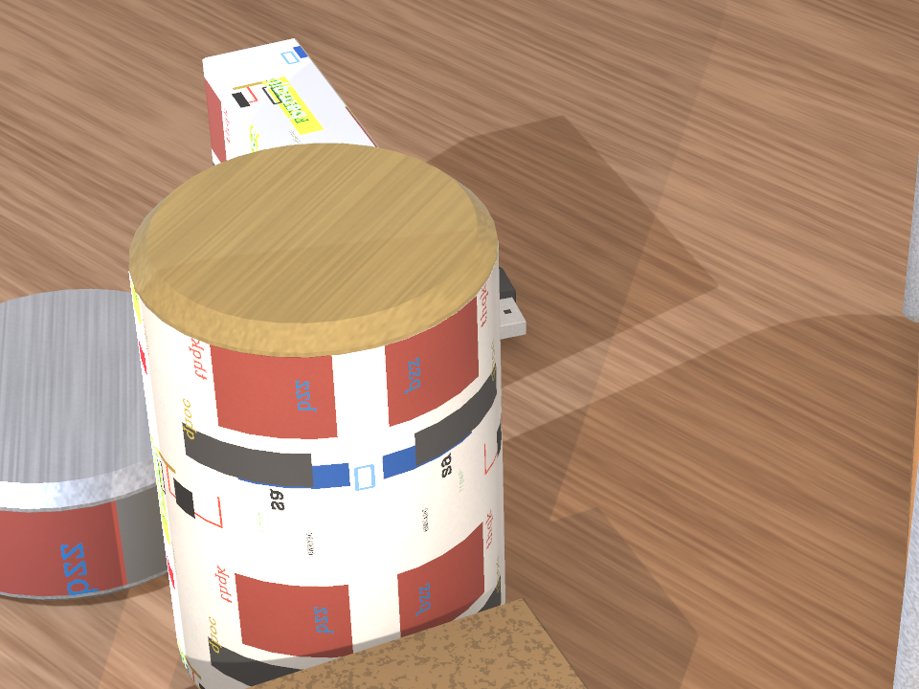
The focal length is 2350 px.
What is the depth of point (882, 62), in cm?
74.0
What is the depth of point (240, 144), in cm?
59.2
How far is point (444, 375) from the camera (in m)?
0.457
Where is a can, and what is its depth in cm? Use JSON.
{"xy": [321, 405], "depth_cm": 44.8}
